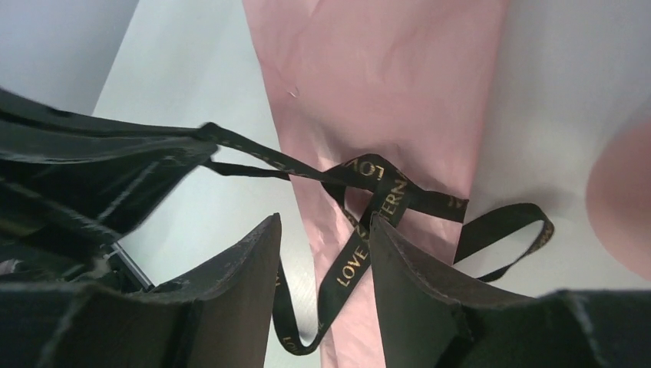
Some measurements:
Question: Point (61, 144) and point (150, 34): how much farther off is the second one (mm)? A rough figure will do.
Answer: It's 376 mm deeper.

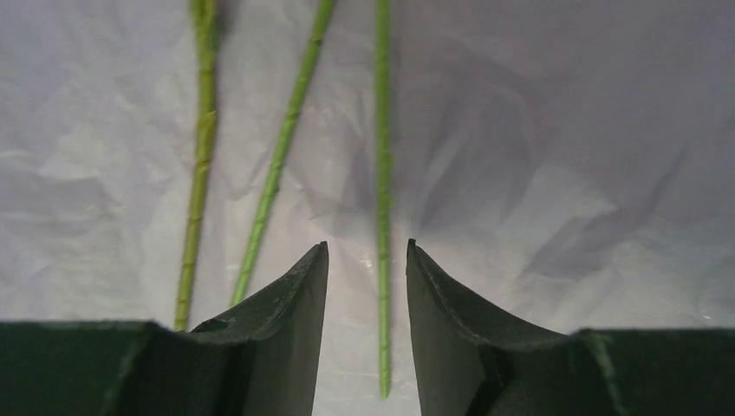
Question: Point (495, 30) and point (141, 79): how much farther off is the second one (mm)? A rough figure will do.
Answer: It's 22 mm deeper.

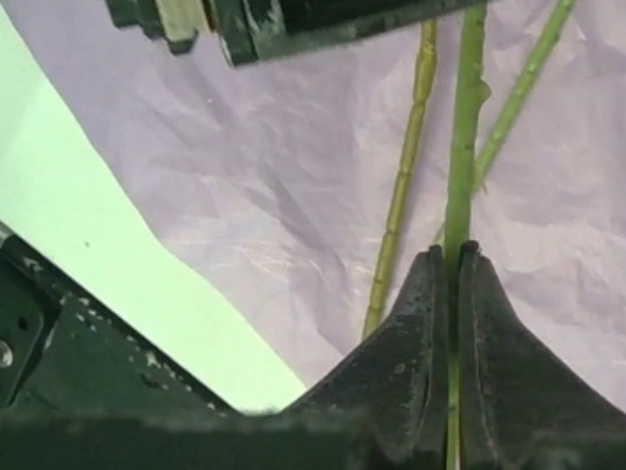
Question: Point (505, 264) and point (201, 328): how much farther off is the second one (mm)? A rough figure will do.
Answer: It's 72 mm deeper.

